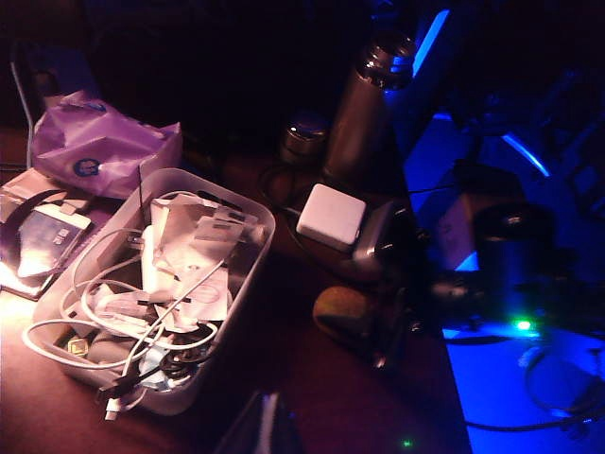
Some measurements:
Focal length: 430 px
What's the distance from my viewpoint to the point at x=150, y=27? Measure in cm. Answer in a sentence.
That's 74.1 centimetres.
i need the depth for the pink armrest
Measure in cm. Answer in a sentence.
I can't see the pink armrest here.
Where in the image do you see the flat white block, and how far from the camera (in cm)?
x=330, y=215, 57.4 centimetres
Find a metal flask. Give the pixel, then the depth in cm.
x=365, y=113, 53.6 centimetres
